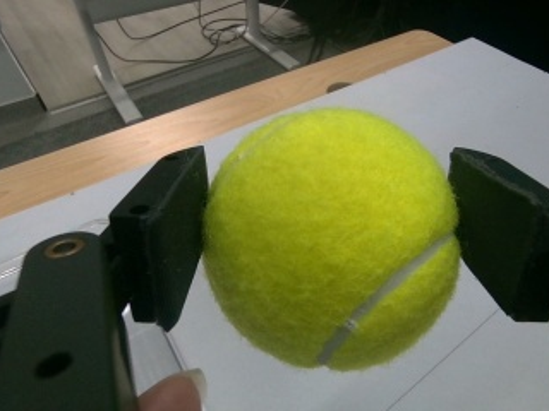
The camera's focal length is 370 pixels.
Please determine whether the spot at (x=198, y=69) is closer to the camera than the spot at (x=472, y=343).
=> No.
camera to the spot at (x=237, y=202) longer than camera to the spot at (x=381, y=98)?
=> No.
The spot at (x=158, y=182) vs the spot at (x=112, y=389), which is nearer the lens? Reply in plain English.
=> The nearer one is the spot at (x=112, y=389).
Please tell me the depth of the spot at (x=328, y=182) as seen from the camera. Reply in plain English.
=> 2.6 inches, roughly.
